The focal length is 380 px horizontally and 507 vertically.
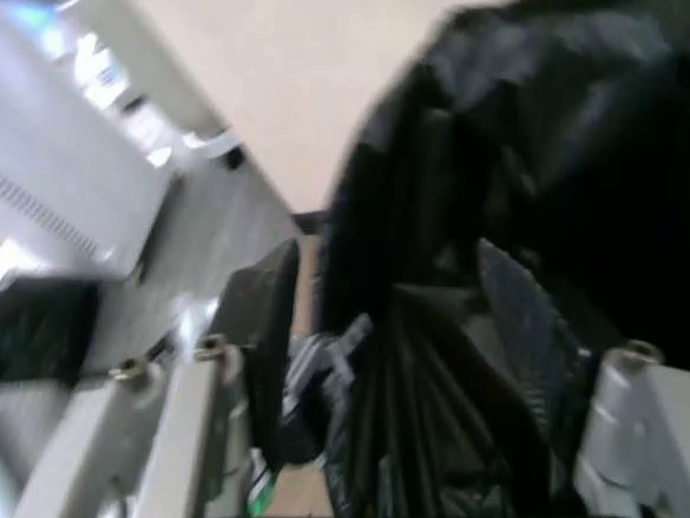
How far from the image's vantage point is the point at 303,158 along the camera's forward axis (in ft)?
2.419

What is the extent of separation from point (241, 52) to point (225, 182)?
2.150 ft

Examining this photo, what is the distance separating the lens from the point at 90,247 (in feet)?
3.461

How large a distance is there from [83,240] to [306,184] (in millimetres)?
675

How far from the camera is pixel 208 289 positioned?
3.370ft

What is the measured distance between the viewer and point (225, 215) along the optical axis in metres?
1.128

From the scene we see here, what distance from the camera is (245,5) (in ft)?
1.721

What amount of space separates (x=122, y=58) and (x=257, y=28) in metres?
0.588

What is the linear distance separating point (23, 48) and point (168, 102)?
0.341m

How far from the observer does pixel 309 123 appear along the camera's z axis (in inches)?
26.09

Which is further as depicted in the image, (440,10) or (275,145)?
(275,145)

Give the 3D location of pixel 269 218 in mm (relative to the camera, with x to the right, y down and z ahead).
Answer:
(-202, -80, 1019)

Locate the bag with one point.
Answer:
(538, 152)

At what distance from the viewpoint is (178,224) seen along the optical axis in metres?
1.241

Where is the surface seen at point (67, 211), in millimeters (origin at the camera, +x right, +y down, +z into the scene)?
(-739, -94, 1009)

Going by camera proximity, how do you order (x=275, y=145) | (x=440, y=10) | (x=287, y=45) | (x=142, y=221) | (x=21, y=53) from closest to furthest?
(x=440, y=10), (x=287, y=45), (x=275, y=145), (x=21, y=53), (x=142, y=221)

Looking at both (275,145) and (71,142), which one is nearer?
(275,145)

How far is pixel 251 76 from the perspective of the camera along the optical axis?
61.8 centimetres
